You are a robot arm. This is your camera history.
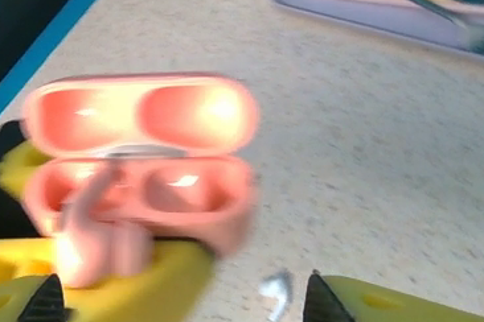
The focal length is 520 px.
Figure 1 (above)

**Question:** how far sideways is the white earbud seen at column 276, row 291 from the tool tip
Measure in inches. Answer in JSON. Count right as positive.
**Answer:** {"right_in": 2.8}

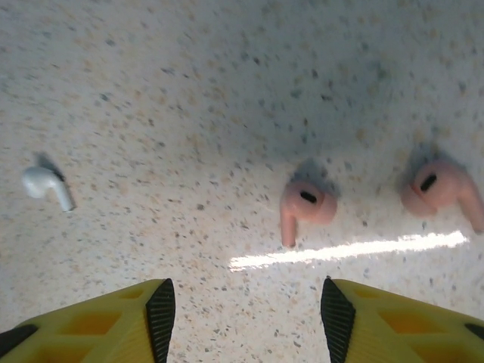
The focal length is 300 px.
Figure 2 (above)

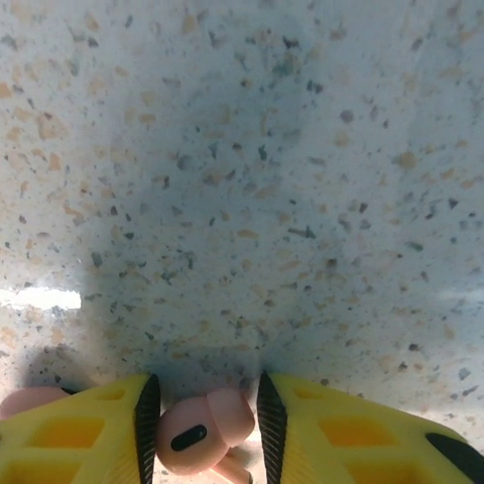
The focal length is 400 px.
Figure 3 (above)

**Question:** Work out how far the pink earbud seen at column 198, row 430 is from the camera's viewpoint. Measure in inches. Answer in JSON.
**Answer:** {"answer_in": 3.3}

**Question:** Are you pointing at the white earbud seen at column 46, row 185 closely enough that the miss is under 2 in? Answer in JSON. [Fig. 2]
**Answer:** {"answer": false}

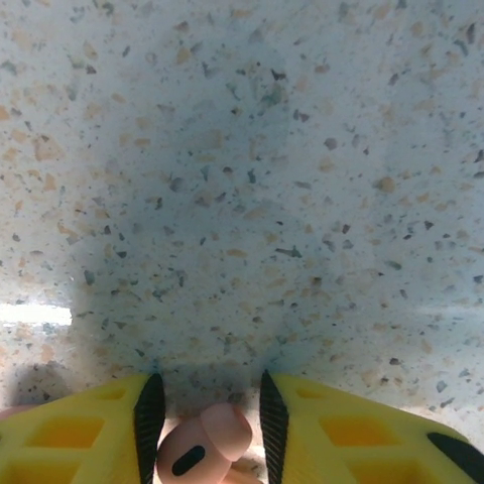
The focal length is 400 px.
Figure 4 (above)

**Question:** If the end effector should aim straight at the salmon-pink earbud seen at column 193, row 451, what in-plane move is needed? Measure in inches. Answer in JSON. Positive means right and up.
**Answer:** {"right_in": -0.1, "up_in": -0.2}

